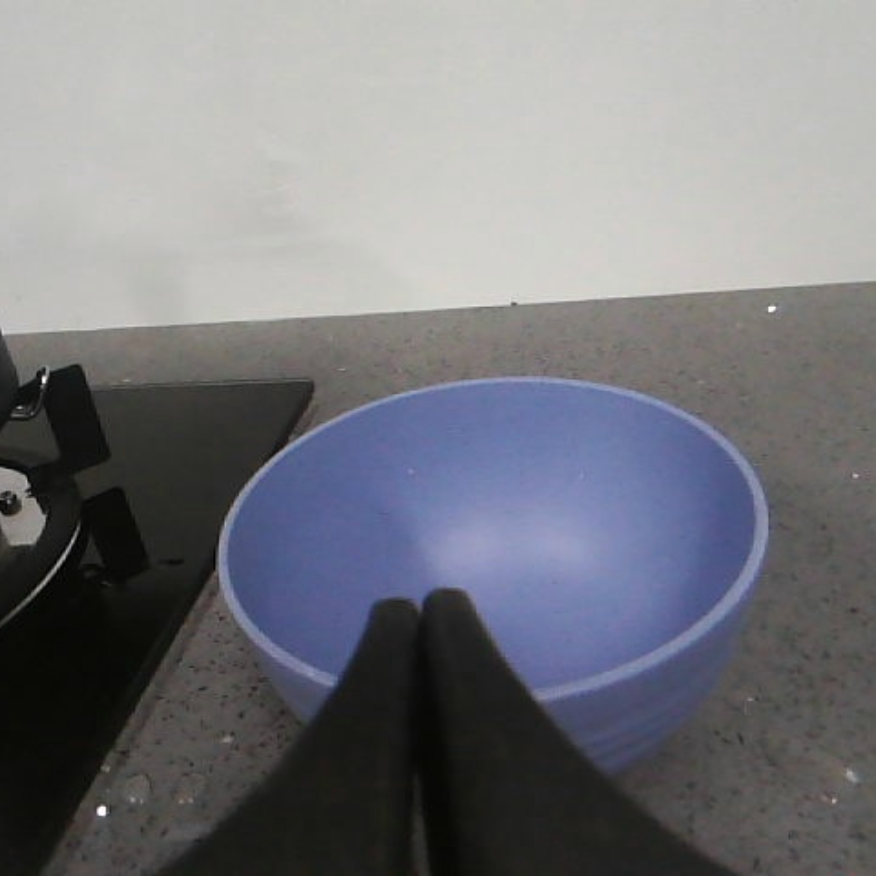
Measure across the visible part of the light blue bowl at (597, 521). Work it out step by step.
True span ≈ 14.1 cm
Opposite edges: (231, 513), (745, 602)
Span in the image = √((745 - 231)² + (602 - 513)²) = 522 px
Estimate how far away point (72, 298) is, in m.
0.617
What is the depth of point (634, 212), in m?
0.537
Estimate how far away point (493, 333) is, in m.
0.526
